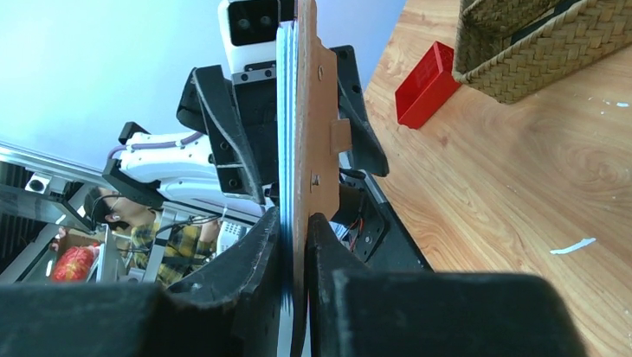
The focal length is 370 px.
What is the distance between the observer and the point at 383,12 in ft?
2.456

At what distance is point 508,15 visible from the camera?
14.30 inches

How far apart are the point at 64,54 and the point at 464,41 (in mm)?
738

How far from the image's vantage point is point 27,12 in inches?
26.51

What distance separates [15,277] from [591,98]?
521.5 cm

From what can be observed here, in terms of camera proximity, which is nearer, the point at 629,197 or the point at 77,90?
the point at 629,197

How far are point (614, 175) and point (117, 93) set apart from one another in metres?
0.814

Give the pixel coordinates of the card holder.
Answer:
[315,121]

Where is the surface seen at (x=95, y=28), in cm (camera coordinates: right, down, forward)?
(-42.5, -29.0, 69.7)

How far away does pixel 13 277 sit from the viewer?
3.986 metres

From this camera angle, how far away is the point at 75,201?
0.858 meters

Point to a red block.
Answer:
(425, 86)

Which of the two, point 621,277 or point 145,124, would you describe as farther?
point 145,124

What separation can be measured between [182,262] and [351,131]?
162.4 centimetres

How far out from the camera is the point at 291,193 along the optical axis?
117mm

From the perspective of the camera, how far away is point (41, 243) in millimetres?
4193

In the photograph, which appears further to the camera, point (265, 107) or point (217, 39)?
point (217, 39)

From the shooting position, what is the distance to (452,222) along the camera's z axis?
393 millimetres

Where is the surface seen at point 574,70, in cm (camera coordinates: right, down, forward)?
(21.0, -8.8, 29.9)
